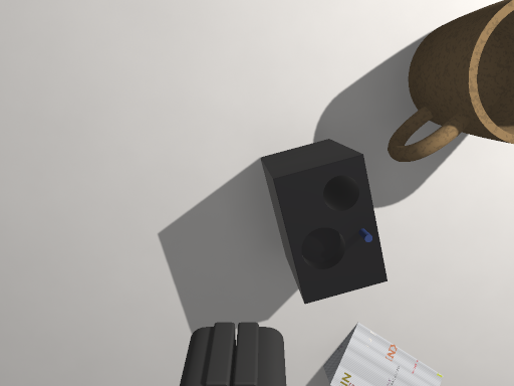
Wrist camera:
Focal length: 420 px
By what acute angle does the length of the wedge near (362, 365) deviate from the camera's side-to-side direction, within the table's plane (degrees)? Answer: 35
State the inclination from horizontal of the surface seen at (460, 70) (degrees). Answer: 90
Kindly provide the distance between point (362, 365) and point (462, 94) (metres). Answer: 0.220
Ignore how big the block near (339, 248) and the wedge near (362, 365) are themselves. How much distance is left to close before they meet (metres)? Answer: 0.072
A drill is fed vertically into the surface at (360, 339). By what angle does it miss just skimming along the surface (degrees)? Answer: 64
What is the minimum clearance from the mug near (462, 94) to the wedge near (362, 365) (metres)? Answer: 0.144
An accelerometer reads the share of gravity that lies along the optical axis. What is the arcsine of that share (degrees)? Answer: 75
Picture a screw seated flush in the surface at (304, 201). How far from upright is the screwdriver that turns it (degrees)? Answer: 0
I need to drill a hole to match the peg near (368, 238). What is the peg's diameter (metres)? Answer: 0.004
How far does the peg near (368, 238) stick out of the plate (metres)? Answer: 0.010
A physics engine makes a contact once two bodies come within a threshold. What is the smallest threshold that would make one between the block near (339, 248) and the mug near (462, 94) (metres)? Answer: 0.026
